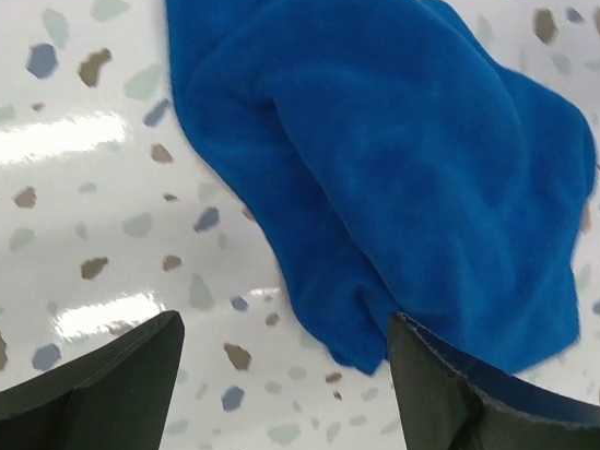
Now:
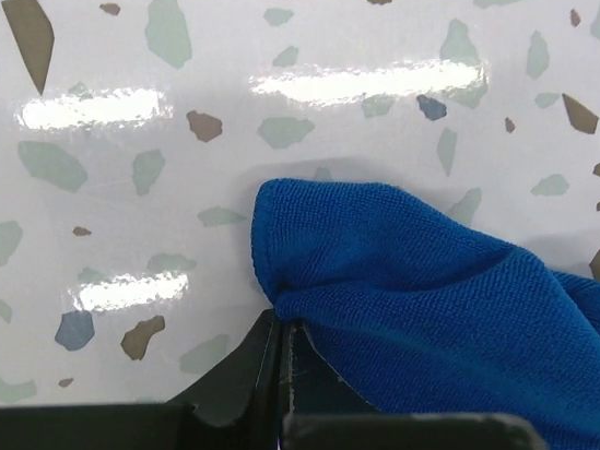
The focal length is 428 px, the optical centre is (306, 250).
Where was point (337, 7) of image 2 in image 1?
out of view
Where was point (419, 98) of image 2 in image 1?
out of view
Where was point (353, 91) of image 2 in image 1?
out of view
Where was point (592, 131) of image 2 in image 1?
out of view
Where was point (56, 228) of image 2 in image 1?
out of view
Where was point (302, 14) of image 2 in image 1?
out of view
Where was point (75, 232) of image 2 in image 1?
out of view
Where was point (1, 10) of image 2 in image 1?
out of view
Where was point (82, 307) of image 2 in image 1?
[46, 41]
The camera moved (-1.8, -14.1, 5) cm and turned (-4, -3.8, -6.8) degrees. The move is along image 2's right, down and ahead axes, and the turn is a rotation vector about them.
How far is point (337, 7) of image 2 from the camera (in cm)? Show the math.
Same point in image 1: out of view, so can't triangulate
Depth by eye ≈ 12.7 cm
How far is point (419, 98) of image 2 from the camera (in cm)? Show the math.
Same point in image 1: out of view, so can't triangulate
Depth by eye ≈ 13.8 cm
